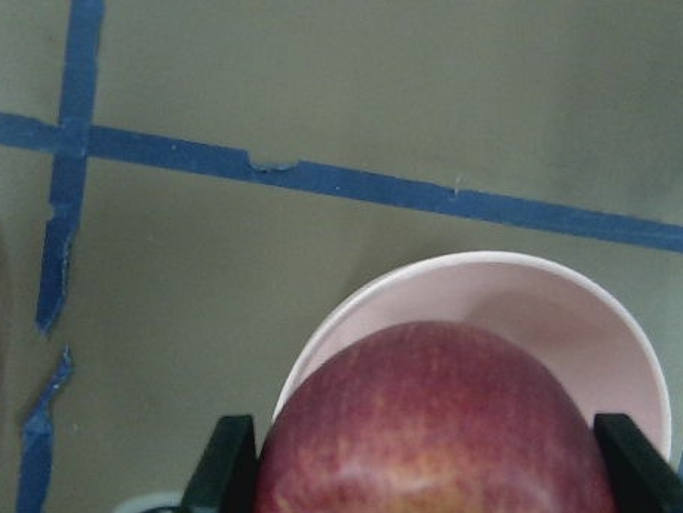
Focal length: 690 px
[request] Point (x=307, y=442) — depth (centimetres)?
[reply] 12.5 centimetres
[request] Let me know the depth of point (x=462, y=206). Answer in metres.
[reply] 0.239 metres
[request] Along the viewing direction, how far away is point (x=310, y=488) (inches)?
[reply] 4.7 inches
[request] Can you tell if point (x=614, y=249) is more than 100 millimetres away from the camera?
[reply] yes
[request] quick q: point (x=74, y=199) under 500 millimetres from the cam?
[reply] yes
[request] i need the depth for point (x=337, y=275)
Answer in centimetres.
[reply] 23.7 centimetres
